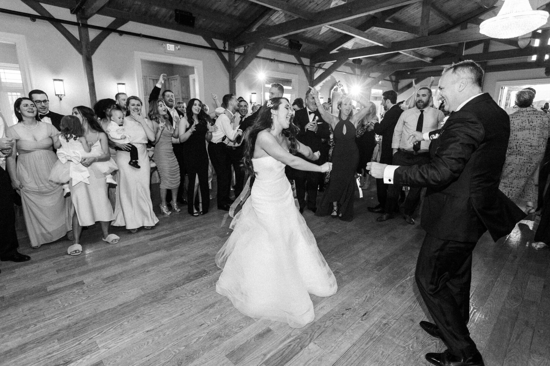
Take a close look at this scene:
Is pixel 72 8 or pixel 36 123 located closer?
pixel 36 123

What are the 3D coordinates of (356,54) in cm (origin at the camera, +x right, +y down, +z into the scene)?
(281, -446, 1019)

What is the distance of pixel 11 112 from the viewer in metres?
8.55

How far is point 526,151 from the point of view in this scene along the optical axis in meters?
3.54

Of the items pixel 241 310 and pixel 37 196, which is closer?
pixel 241 310

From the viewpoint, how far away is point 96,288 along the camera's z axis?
8.04ft

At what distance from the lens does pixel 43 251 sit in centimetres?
310

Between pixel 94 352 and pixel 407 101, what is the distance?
16.9ft

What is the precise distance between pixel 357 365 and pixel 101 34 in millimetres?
7201

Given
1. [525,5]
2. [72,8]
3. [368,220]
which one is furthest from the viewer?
[72,8]

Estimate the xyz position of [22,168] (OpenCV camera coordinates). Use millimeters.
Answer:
(-2552, -143, 2988)

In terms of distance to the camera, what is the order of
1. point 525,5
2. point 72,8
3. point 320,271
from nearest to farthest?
point 320,271, point 525,5, point 72,8

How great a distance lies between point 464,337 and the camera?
156 cm

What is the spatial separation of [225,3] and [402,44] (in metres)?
5.41

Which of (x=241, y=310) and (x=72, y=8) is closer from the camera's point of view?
(x=241, y=310)

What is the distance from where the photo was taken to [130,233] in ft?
11.8

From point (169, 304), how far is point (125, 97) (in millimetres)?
3624

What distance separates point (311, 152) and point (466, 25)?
11926 mm

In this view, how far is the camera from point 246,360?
1.72m

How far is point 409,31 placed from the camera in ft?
28.6

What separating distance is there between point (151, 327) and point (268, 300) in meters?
0.80

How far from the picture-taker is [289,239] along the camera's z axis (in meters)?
2.26

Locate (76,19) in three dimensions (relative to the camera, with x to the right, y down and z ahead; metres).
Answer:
(-3.85, -3.18, 5.71)
